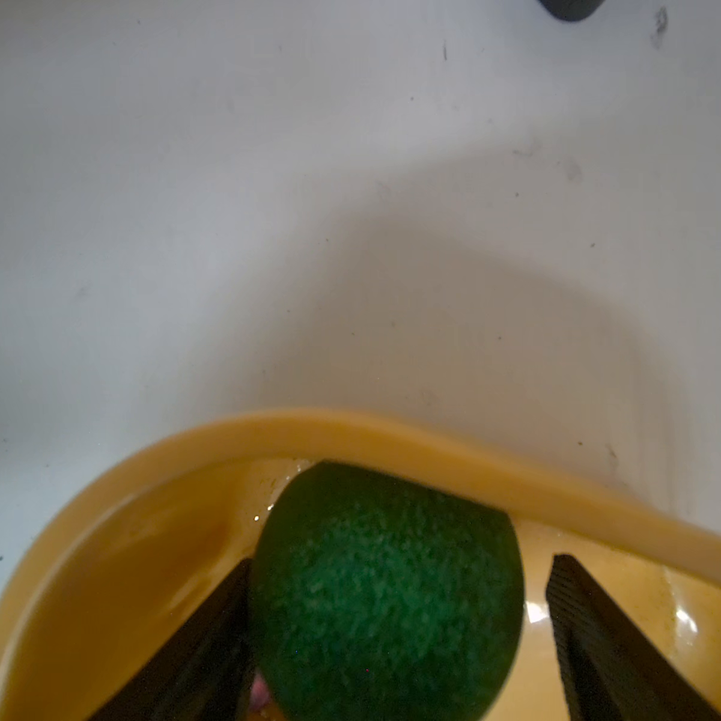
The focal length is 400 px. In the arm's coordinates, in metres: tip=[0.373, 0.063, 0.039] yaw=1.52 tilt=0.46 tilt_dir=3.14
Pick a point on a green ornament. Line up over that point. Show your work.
Green ornament: pixel (386, 599)
Spot straight below the gripper: (400, 583)
Offset right in the image ≈ -0.002 m
Offset up in the image ≈ 0.008 m, ignoring height (the point only appears below the landing spot because of the viewpoint)
Image right, in the arm's axes = (cos(yaw), sin(yaw)) = (cos(1.52), sin(1.52)) = (0.051, 0.999)
Image up, in the arm's axes = (-sin(yaw), cos(yaw)) = (-0.999, 0.051)
Move = offset right * image right + offset up * image up = -0.002 * (0.051, 0.999) + 0.008 * (-0.999, 0.051) = (-0.008, -0.002) m
Target = tip + move = (0.373, 0.063) + (-0.008, -0.002) = (0.365, 0.061) m
Distance to move = sqrt((-0.008)^2 + (-0.002)^2) = 0.008 m
Lined up before moving (within 0.02 m)? 0.008 < 0.02, so yes
